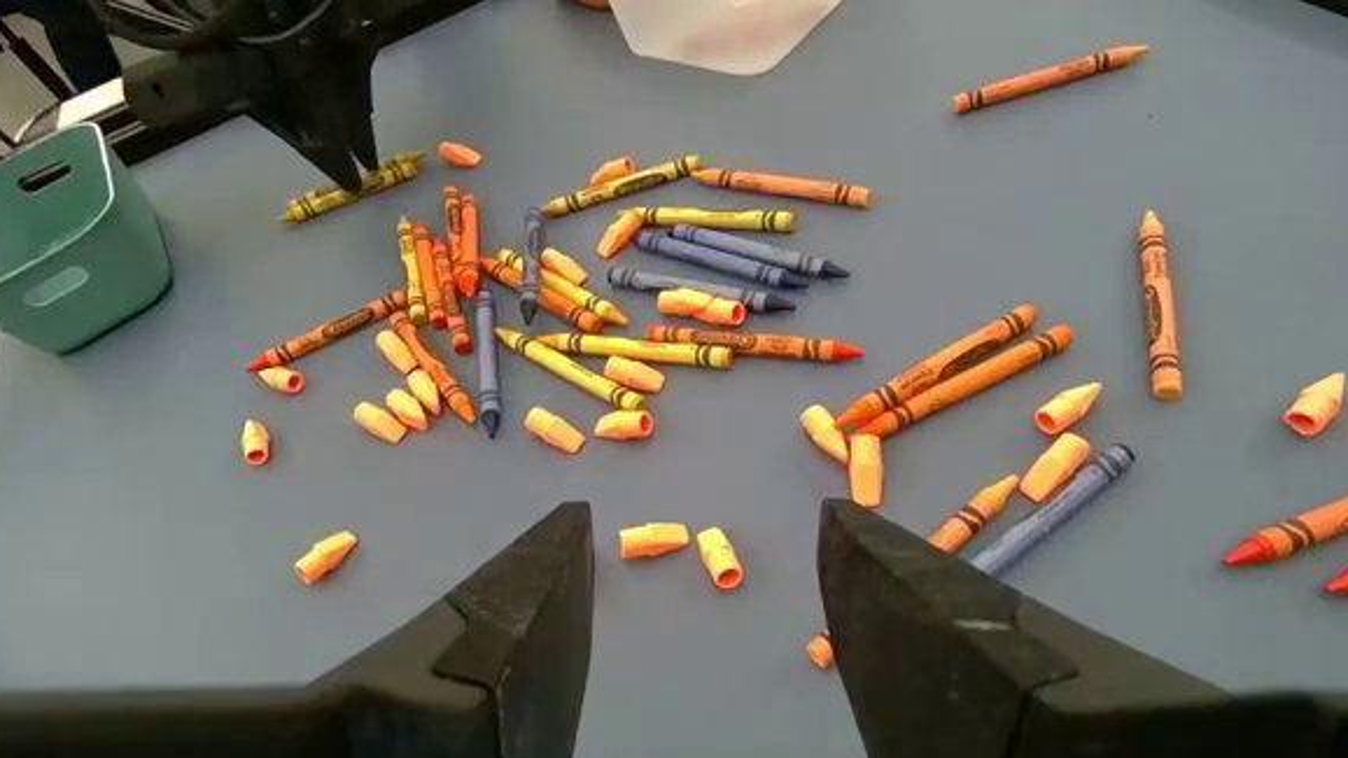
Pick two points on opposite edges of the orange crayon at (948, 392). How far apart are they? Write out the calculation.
Physical size ≈ 8.7 cm
Endpoints: (865, 433), (1071, 333)
Size in pixels = √((1071 - 865)² + (433 - 333)²) = 229 px
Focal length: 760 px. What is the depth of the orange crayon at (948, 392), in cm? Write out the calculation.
Distance from the camera = focal length · physical size / size in pixels = 760 · 8.7 / 229 = 28.9 cm
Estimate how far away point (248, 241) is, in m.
0.48
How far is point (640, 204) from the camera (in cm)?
39.9
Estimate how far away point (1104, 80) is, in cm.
36.5
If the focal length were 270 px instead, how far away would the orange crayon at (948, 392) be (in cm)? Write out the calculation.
Distance from the camera = focal length · physical size / size in pixels = 270 · 8.7 / 229 = 10.3 cm
